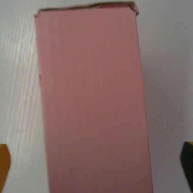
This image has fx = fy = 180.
Query: How much space is there between your fingertips and the paper box seen at (92, 103) in mm? Tell me briefly.
Result: 36 mm away.
